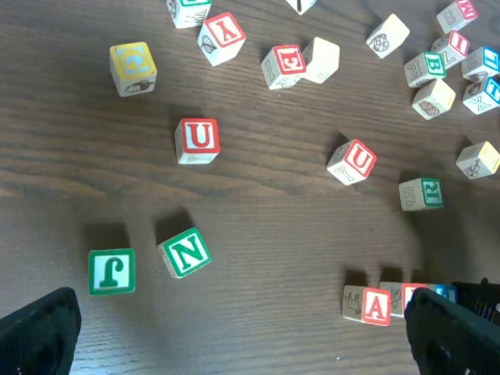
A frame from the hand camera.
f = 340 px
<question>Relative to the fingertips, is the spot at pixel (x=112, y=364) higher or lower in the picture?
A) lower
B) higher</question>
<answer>A) lower</answer>
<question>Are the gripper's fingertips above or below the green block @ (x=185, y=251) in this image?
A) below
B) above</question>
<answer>A) below</answer>
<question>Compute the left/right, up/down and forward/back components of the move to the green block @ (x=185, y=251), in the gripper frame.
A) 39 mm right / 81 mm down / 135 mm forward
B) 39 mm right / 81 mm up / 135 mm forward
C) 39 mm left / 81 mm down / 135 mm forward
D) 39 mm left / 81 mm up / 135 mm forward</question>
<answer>C) 39 mm left / 81 mm down / 135 mm forward</answer>
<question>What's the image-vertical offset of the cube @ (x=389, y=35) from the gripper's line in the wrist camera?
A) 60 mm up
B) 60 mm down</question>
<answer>A) 60 mm up</answer>
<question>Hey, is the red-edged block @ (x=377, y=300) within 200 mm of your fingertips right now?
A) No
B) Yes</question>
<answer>A) No</answer>
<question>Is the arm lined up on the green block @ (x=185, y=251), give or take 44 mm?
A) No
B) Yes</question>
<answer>A) No</answer>
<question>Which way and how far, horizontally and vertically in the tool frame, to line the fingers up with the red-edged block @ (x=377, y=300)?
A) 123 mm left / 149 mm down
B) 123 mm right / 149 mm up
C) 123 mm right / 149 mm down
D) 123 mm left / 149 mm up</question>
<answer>C) 123 mm right / 149 mm down</answer>
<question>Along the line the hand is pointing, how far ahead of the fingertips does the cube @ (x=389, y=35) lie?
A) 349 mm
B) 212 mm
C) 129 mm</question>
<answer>A) 349 mm</answer>
